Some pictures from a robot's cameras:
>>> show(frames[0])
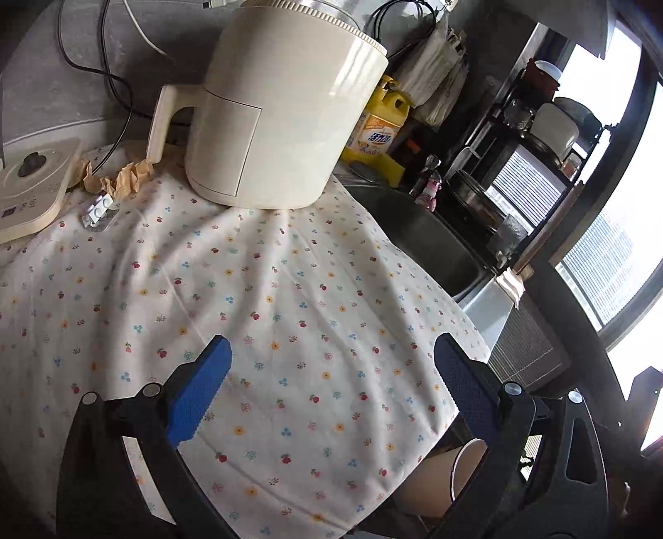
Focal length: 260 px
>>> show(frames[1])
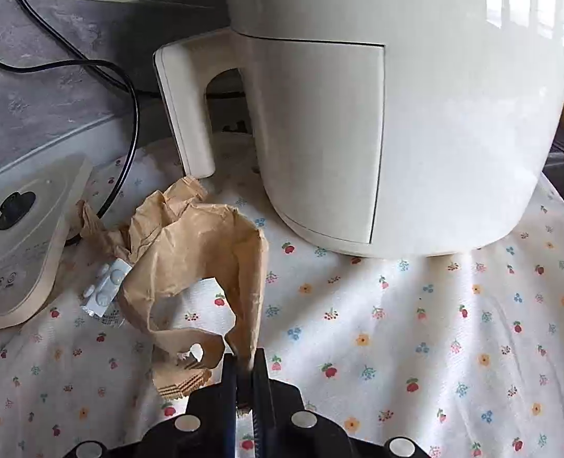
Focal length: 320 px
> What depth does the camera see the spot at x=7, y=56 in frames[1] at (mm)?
~221 millimetres
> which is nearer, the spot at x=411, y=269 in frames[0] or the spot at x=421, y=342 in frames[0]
The spot at x=421, y=342 in frames[0]
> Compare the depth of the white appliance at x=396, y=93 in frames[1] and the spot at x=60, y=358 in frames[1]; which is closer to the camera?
The white appliance at x=396, y=93 in frames[1]
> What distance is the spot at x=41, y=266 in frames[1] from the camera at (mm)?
~194 millimetres
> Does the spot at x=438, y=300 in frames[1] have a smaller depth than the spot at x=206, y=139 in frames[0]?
Yes
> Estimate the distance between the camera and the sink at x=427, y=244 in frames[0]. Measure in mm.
~652 millimetres
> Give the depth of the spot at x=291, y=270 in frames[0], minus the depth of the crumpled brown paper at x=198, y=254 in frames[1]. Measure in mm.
155 millimetres
